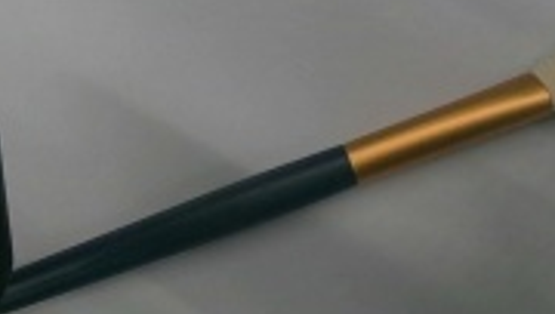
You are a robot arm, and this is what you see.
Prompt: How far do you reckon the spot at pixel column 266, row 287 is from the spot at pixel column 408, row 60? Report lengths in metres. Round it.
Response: roughly 0.05 metres

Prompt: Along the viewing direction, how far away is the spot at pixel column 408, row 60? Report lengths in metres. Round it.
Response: roughly 0.12 metres

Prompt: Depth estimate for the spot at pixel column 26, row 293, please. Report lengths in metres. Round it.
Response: roughly 0.12 metres

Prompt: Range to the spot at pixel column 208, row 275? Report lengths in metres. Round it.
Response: roughly 0.12 metres

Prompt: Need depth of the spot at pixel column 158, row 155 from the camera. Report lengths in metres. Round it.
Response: roughly 0.12 metres

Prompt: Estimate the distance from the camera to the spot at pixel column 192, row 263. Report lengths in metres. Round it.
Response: roughly 0.12 metres

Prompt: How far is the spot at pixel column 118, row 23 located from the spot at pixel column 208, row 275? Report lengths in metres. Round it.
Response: roughly 0.05 metres

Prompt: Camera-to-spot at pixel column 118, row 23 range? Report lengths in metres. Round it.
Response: roughly 0.12 metres

